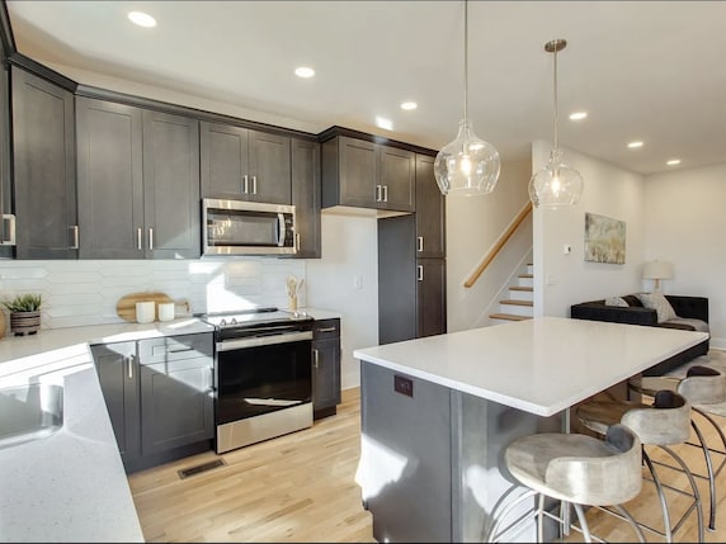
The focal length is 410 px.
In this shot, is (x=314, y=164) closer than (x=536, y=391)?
No

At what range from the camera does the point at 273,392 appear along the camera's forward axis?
2907mm

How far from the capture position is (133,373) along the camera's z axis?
7.96 ft

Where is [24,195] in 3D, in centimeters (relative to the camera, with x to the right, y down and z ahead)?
(-174, -39, 218)

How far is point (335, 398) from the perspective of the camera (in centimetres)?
332

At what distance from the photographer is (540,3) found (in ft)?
6.27

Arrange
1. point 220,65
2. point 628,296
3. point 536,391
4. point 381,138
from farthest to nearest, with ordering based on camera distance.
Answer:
point 628,296 > point 381,138 > point 220,65 > point 536,391

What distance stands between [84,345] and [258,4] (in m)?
1.93

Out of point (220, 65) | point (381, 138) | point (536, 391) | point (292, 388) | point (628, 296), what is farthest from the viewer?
point (628, 296)

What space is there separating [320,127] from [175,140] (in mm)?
1288

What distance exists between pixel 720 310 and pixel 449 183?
5586 millimetres

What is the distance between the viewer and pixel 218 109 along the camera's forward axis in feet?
10.4

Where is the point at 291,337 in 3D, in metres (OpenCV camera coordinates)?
(-0.52, 0.48, 2.99)

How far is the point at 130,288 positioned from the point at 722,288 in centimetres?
707

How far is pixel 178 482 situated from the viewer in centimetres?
77

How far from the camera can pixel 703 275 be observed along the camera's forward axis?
18.5ft

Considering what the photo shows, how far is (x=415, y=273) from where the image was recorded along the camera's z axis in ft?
12.5

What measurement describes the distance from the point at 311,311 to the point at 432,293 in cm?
119

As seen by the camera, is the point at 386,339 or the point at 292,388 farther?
the point at 386,339

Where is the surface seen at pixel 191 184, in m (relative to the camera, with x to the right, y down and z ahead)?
(-1.18, -0.60, 2.86)

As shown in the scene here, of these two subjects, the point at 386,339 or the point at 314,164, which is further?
the point at 386,339

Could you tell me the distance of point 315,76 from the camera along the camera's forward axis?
8.80 ft

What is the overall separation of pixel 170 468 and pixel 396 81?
259 centimetres
